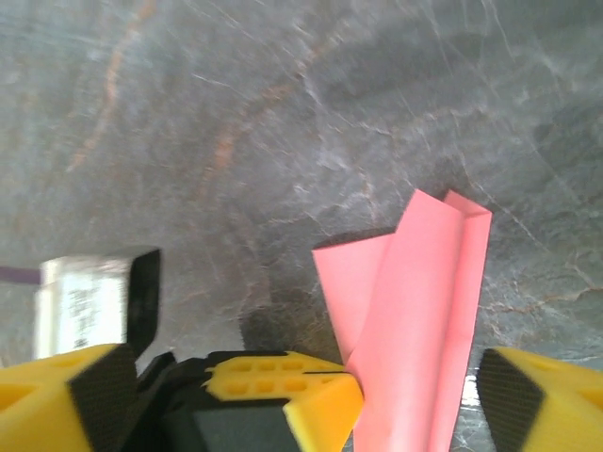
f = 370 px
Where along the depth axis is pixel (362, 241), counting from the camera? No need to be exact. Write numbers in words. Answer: six inches
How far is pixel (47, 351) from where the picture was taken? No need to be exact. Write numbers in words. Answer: five inches
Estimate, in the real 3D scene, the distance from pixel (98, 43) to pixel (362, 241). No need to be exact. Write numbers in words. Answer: nine inches
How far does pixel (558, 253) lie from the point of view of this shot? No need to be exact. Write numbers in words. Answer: five inches
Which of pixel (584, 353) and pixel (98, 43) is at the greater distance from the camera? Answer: pixel (98, 43)
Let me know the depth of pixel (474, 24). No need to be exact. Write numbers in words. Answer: five inches
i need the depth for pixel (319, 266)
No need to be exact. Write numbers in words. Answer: seven inches
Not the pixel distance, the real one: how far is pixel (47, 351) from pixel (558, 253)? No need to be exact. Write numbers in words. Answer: seven inches
